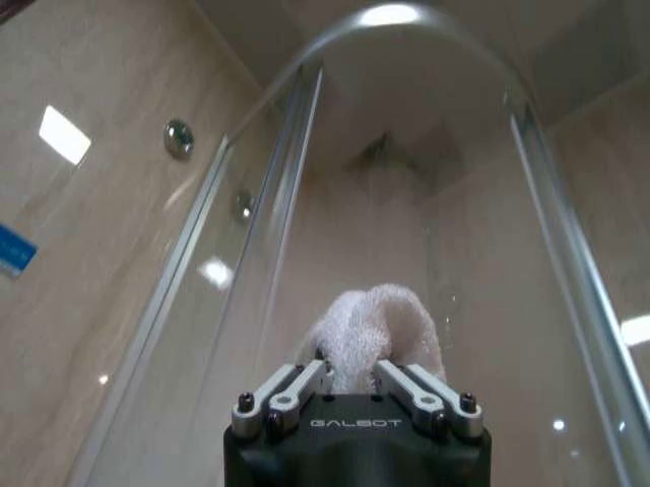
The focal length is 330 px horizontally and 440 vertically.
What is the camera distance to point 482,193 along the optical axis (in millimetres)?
1354

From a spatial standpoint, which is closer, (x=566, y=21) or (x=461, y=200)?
(x=566, y=21)

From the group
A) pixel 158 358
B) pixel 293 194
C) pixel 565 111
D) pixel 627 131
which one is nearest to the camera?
pixel 293 194

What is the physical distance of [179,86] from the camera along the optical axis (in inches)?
44.27

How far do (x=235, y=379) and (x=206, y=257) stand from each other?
1.800 ft

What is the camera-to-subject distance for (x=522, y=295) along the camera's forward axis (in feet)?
3.425

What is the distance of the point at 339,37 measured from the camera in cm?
89.1

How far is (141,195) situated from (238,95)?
1.874 feet

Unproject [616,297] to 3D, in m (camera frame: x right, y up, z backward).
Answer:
(0.781, -0.091, -0.886)

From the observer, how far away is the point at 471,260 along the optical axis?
48.98 inches

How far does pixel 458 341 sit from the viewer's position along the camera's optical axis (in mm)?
1091

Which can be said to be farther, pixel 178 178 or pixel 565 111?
pixel 565 111

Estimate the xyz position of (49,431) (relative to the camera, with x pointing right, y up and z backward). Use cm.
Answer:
(-54.5, -26.3, -64.6)

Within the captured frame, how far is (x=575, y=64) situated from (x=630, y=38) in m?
0.145

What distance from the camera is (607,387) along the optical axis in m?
0.522

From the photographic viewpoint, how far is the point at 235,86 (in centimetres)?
134.2

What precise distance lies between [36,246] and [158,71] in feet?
1.882

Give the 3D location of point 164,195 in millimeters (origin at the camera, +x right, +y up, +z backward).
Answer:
(-481, 126, -969)

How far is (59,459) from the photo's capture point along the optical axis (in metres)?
0.644

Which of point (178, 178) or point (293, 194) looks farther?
point (178, 178)

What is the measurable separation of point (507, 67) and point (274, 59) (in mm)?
888

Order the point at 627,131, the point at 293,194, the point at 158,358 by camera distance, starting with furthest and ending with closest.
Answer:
the point at 627,131
the point at 158,358
the point at 293,194

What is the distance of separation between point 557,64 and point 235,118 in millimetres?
1186
